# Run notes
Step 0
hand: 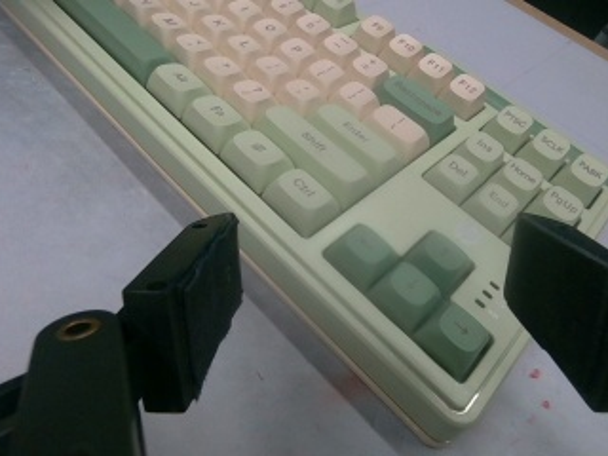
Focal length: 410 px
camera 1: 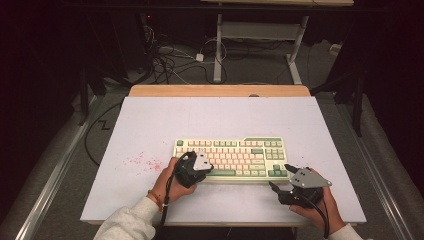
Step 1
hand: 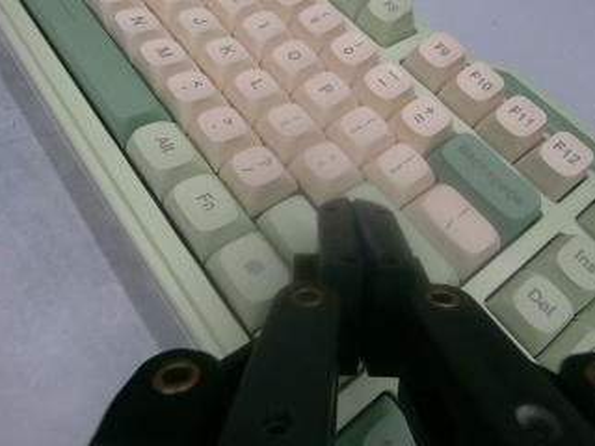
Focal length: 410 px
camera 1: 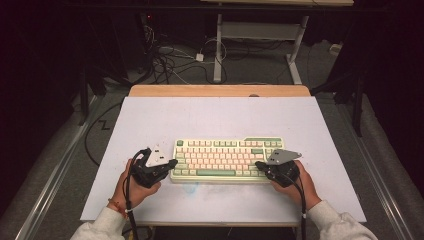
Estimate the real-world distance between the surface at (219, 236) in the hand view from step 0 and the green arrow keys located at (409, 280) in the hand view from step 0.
64 millimetres.
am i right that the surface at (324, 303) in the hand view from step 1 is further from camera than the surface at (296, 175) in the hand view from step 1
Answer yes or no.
No.
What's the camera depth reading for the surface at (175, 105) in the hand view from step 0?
162 millimetres.
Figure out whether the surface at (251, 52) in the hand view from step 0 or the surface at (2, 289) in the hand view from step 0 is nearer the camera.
The surface at (2, 289) in the hand view from step 0.
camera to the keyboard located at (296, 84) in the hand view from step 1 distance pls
140 millimetres.
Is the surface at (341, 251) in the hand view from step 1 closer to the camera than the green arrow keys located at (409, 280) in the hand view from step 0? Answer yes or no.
Yes.
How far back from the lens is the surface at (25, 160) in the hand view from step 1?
145 millimetres.
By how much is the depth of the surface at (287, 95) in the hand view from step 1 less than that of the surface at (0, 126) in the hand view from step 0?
36 millimetres.
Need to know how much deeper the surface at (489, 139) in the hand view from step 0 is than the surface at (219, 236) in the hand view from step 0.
79 millimetres.
